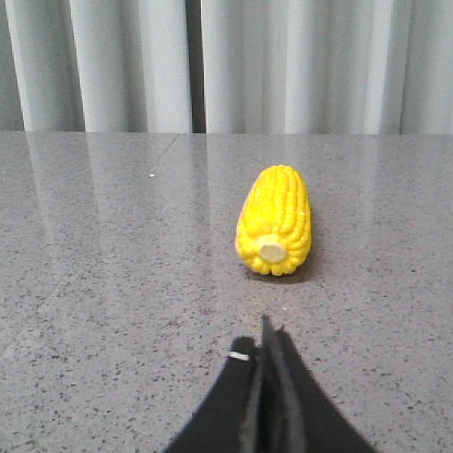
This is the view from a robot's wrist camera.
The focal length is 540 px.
| distance, fingertips to the corn at pixel (276,221) (metres) | 0.233 |
